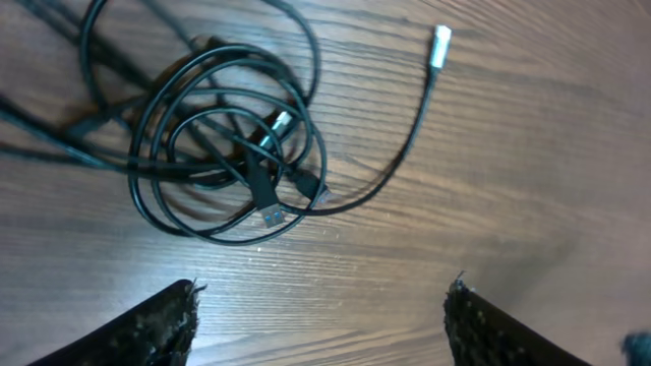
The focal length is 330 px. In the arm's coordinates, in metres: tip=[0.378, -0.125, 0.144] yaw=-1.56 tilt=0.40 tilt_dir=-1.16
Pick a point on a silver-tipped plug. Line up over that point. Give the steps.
Silver-tipped plug: pixel (444, 32)
Spot straight below the gripper: (249, 176)
Gap right in the image: about 0.152 m
Gap up in the image: about 0.096 m
Image right, in the arm's axes = (cos(yaw), sin(yaw)) = (cos(-1.56), sin(-1.56)) = (0.011, -1.000)
Image up, in the arm's axes = (-sin(yaw), cos(yaw)) = (1.000, 0.011)
Move = gap right * image right + gap up * image up = 0.152 * (0.011, -1.000) + 0.096 * (1.000, 0.011) = (0.098, -0.151) m
Target = tip + move = (0.378, -0.125) + (0.098, -0.151) = (0.476, -0.276) m
Length of the move = sqrt(0.098^2 + (-0.151)^2) = 0.180 m
Lined up to begin with (within 0.02 m)? 0.180 >= 0.02, so no
